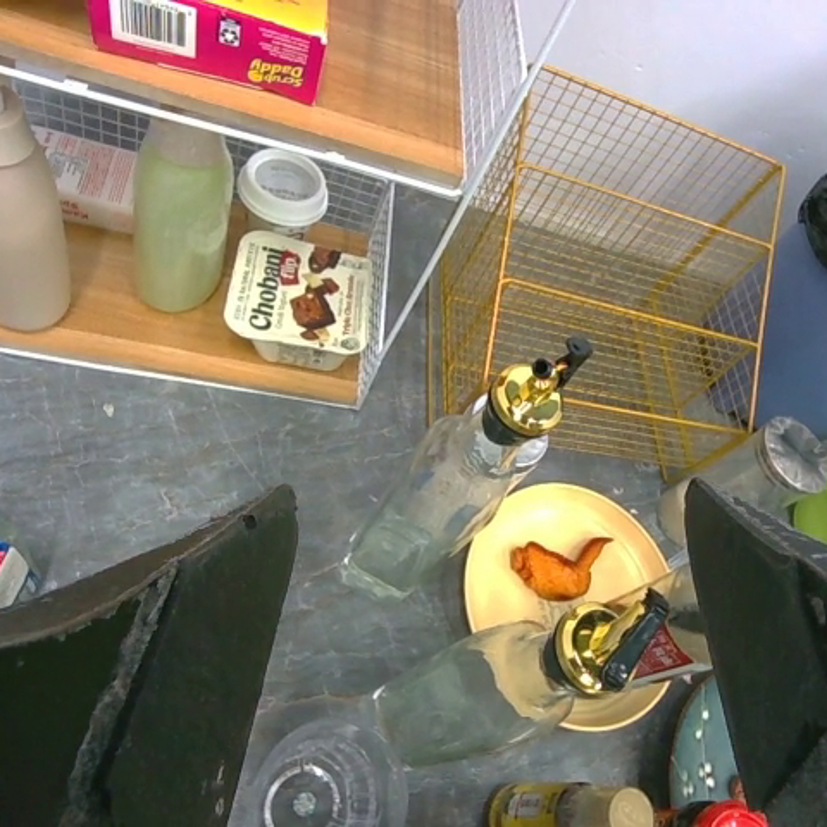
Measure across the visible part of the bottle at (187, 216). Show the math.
Actual size ≈ 6.1 cm
Edges: (135, 216), (228, 216)
Size in the image = 228 - 135 = 93 px
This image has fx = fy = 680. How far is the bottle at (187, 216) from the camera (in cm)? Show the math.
Distance = focal length · actual size / size in the image = 680 · 6.1 / 93 = 44.6 cm
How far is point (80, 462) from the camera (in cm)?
46.3
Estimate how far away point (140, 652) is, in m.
0.08
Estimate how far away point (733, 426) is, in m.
0.77
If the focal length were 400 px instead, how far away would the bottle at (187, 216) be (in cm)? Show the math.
Distance = focal length · actual size / size in the image = 400 · 6.1 / 93 = 26.2 cm
